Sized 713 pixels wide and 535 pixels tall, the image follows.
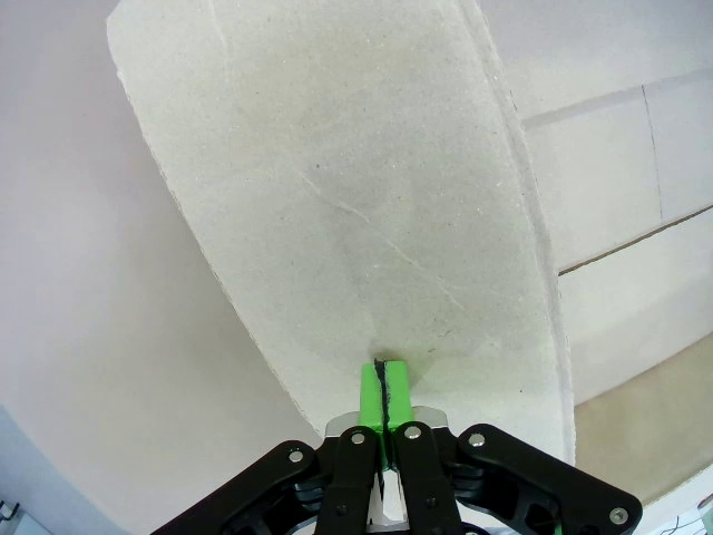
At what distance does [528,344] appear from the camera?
12.7cm

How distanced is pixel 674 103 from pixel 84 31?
0.351m

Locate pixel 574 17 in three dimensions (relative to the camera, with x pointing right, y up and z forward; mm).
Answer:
(116, 135, 161)

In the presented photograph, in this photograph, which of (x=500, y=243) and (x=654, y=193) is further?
(x=654, y=193)

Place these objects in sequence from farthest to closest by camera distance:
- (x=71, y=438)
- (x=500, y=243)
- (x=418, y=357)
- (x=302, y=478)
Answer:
(x=71, y=438), (x=418, y=357), (x=500, y=243), (x=302, y=478)

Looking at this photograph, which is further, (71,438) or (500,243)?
(71,438)

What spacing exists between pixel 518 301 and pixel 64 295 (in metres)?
0.277

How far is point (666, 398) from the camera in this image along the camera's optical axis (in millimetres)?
232

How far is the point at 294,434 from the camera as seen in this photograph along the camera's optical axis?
27.8 centimetres

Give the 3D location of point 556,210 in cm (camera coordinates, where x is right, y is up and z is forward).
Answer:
(11.4, 3.5, 20.7)

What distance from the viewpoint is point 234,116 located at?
0.108 metres

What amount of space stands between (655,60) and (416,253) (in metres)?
0.205

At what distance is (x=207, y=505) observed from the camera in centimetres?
7.6

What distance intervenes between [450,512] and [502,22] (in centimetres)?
20.5

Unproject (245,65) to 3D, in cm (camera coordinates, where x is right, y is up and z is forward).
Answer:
(-3.1, 5.8, 10.1)

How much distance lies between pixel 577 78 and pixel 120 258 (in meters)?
0.282

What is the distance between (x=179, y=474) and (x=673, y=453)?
15.57 inches

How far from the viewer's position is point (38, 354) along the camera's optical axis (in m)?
0.254

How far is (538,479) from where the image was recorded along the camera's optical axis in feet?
0.253

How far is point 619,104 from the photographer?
0.180m

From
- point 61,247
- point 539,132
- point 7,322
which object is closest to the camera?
point 539,132

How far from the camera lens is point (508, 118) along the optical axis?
98 millimetres
